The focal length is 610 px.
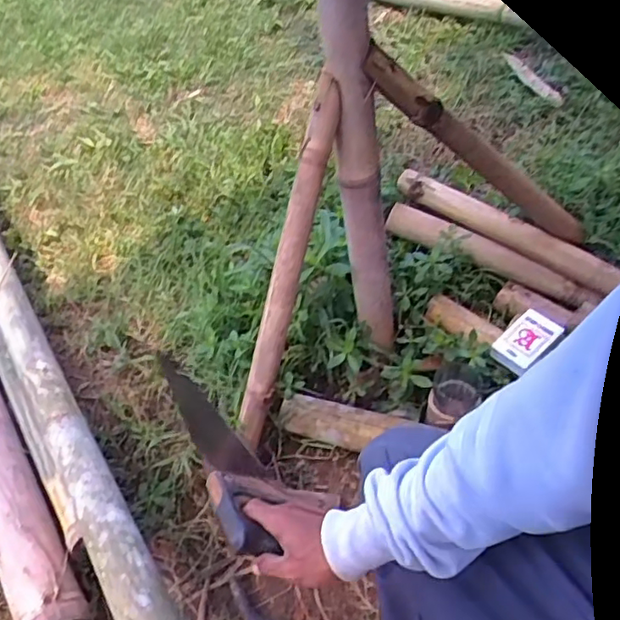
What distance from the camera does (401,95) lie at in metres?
0.707

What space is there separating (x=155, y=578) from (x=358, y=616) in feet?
0.902

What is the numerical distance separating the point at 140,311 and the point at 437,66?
89.7 centimetres

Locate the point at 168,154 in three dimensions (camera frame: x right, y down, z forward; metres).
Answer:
(-0.320, -0.351, 1.383)

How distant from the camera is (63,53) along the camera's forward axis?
1.824 m

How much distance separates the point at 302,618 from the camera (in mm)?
786

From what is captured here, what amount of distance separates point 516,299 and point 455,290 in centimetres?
9.7

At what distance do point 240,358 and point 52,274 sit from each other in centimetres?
50.2

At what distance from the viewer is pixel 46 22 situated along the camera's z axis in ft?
6.411

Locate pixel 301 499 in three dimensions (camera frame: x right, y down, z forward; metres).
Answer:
(-0.011, 0.270, 0.874)

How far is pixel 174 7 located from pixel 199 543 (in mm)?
1636

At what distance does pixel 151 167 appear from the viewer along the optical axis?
1.347 meters

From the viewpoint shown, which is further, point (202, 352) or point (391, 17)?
point (391, 17)

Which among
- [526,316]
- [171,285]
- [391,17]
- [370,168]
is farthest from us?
[391,17]

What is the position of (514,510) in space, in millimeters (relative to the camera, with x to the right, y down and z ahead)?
(154, 151, 461)

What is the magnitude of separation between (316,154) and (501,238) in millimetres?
424

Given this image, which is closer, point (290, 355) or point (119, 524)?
point (119, 524)

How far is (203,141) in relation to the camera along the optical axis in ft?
4.581

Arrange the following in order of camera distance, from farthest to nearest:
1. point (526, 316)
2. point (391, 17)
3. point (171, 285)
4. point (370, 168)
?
1. point (391, 17)
2. point (171, 285)
3. point (526, 316)
4. point (370, 168)

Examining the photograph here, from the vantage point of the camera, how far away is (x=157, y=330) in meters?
1.047

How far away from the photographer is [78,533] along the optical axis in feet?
2.407

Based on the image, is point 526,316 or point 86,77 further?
point 86,77

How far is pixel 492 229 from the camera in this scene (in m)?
1.019
